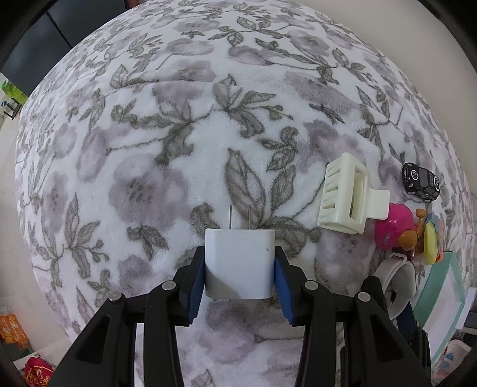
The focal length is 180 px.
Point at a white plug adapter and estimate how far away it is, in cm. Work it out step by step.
Pixel: (239, 262)
Edge pixels: (205, 263), (273, 264)
Span in the image = sqrt((273 - 205)^2 + (264 - 263)^2) = 68 px
Real span: about 3.9 cm
Depth = focal length * real span / span in the image = 180 * 3.9 / 68 = 10.3 cm
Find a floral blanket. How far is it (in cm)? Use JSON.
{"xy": [149, 149], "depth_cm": 13.3}
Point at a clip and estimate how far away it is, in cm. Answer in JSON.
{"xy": [343, 196], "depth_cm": 10.2}
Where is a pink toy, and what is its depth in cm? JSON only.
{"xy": [390, 226], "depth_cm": 10.2}
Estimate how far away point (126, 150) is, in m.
0.133
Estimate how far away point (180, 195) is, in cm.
12.9
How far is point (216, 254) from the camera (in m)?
0.101
